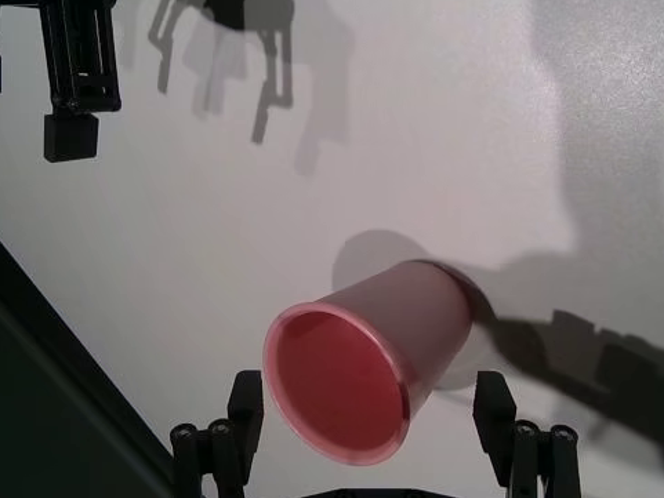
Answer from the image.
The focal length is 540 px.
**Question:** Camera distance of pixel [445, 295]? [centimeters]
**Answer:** Around 24.2 cm.

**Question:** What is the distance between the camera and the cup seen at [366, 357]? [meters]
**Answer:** Roughly 0.266 m.

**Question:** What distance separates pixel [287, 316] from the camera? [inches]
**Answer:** About 8.4 in from the camera.

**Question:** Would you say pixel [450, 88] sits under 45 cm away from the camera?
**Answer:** yes

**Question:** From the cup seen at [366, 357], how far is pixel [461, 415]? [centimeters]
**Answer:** Estimated: 6.0 cm.

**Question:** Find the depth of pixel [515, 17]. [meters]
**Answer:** 0.213 m, roughly.

